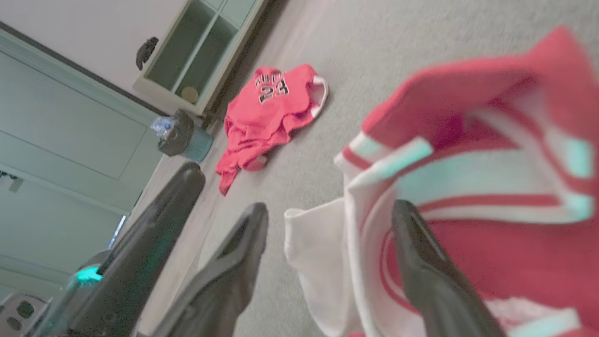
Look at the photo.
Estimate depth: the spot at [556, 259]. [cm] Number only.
10.6
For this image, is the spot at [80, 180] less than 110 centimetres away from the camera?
No.
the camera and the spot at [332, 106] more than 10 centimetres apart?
Yes.
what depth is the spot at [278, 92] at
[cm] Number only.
38.6
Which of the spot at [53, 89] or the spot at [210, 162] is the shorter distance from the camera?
spot at [210, 162]
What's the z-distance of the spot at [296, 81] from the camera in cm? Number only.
36.5
